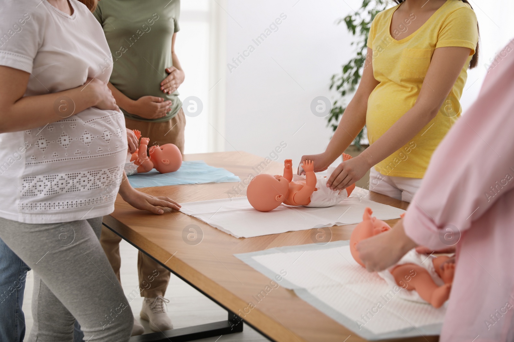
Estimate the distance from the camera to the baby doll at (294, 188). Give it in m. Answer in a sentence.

The distance between the camera and the baby doll at (294, 188) comes out to 2.35 m.

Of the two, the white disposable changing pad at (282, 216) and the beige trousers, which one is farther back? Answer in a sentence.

Of the white disposable changing pad at (282, 216) and the beige trousers, the more distant from the viewpoint is the beige trousers.

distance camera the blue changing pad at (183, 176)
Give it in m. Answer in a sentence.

The range from the camera to the blue changing pad at (183, 176) is 2.83 m.

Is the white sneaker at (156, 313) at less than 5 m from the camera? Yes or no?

Yes

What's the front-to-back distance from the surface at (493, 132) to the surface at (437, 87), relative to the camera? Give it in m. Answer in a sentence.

The distance from the camera to the surface at (437, 87) exceeds that to the surface at (493, 132) by 0.77 m.

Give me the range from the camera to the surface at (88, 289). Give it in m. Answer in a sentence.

Seen from the camera, the surface at (88, 289) lies at a depth of 1.94 m.

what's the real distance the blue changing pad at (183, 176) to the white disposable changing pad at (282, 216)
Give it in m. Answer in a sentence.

The straight-line distance between the blue changing pad at (183, 176) and the white disposable changing pad at (282, 216) is 0.71 m.

